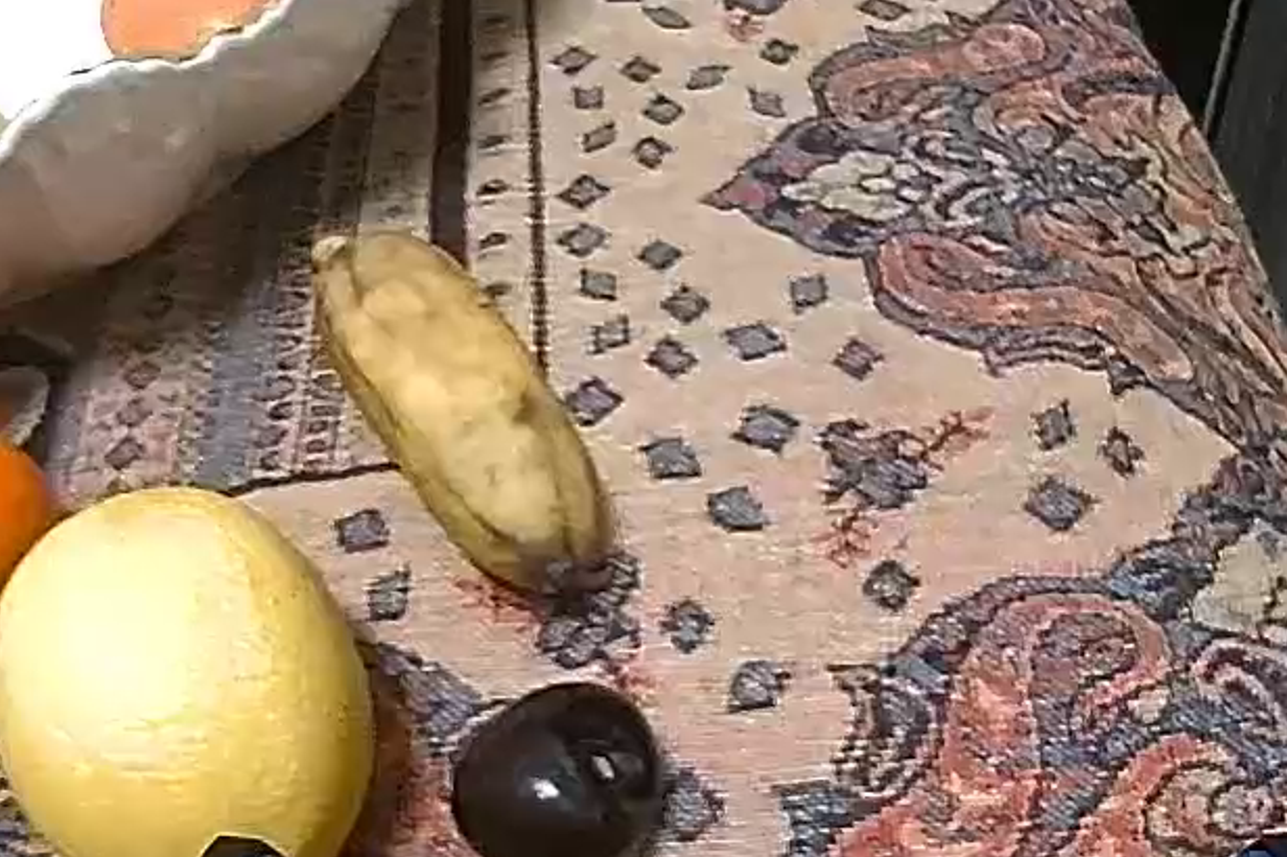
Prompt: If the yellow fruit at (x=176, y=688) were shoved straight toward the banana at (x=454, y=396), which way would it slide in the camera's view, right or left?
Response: right

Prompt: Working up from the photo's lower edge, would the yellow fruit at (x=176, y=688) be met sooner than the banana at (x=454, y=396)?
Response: yes

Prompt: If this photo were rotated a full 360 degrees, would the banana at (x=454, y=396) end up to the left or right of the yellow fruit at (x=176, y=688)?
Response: right

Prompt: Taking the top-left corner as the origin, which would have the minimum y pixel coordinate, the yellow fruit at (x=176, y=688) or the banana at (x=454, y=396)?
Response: the banana

